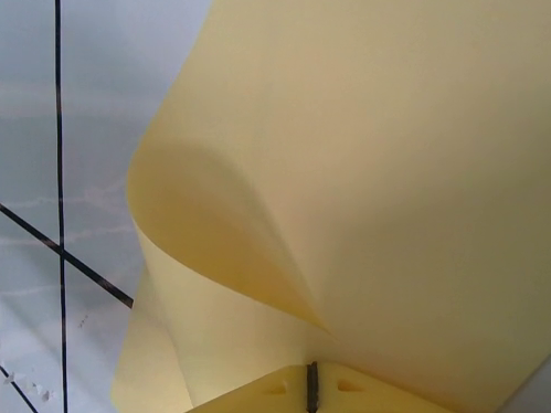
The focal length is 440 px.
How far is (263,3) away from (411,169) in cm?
4.7

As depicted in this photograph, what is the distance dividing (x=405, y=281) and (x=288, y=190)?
31 mm

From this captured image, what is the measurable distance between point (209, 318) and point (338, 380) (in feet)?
0.151

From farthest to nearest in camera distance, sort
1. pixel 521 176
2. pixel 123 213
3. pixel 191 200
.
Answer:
pixel 123 213 → pixel 191 200 → pixel 521 176

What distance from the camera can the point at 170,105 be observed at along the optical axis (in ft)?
0.385

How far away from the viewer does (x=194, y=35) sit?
10.8 centimetres

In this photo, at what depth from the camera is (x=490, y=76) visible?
0.209ft

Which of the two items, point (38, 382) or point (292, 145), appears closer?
point (292, 145)

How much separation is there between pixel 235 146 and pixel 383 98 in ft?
0.126

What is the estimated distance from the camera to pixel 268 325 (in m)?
0.100

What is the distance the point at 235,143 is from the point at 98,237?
0.077 meters

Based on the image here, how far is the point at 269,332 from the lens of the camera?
10.0cm

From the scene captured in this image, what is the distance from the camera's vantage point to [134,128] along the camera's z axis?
0.130 metres

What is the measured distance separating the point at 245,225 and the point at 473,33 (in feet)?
0.199

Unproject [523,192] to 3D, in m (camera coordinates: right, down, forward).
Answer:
(0.037, -0.002, 0.062)

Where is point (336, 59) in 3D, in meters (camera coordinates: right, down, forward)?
(0.011, -0.027, 0.081)

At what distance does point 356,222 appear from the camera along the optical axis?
0.270 ft

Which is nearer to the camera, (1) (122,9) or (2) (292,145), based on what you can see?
(2) (292,145)

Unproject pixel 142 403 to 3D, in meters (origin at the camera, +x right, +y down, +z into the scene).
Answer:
(-0.045, 0.067, 0.148)

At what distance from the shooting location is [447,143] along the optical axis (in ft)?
0.226

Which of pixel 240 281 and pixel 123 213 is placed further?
pixel 123 213

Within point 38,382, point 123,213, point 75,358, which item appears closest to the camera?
point 123,213

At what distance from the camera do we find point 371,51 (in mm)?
77
